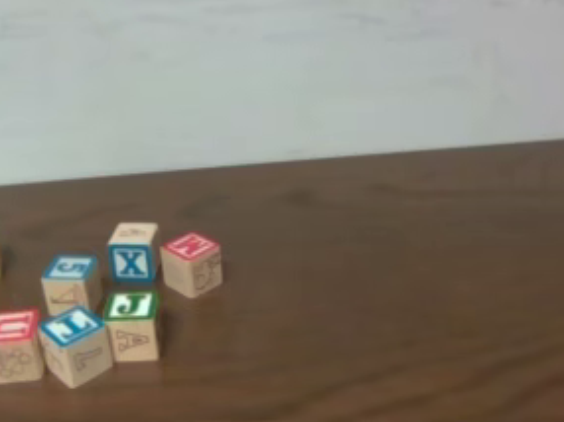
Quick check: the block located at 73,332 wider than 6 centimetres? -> no
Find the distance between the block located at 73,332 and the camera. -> 35.8 centimetres
